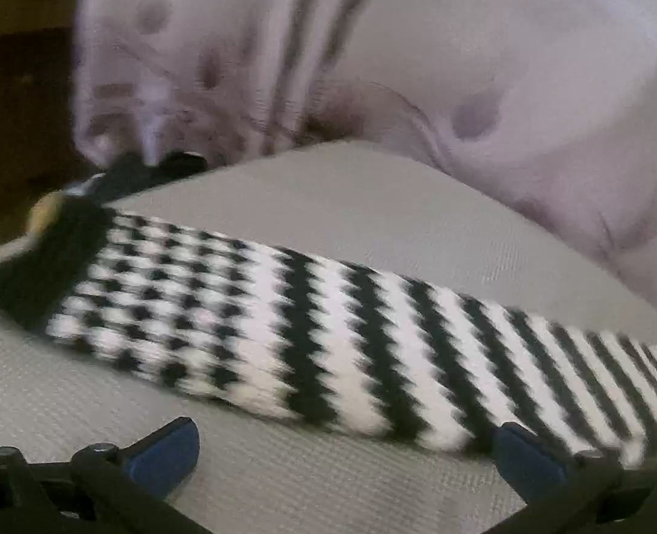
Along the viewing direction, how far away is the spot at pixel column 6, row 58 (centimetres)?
It's 53.4 cm away.

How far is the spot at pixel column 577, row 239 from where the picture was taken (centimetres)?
50.6 cm, roughly.

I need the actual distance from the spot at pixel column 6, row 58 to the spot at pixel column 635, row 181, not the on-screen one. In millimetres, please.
Looks like 922 mm.

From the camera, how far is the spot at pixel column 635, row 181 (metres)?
Around 0.442 m.

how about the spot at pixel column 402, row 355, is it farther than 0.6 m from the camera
No.

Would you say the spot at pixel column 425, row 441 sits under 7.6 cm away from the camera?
No.

